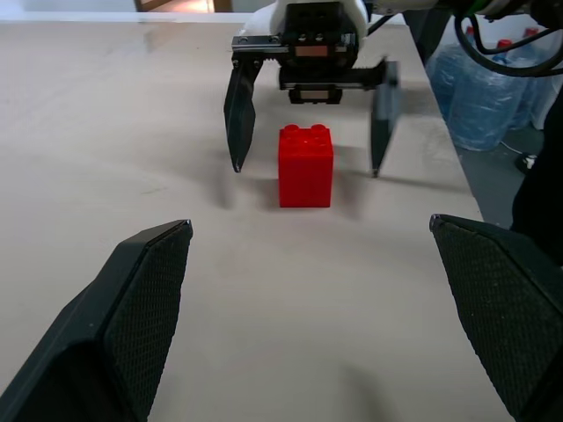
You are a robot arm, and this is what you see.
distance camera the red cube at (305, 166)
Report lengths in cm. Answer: 19.3
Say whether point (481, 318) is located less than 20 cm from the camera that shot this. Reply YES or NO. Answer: YES
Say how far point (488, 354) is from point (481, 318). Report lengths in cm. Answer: 0.8
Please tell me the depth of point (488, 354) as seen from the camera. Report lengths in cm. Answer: 7.4
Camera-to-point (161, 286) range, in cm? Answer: 7.7
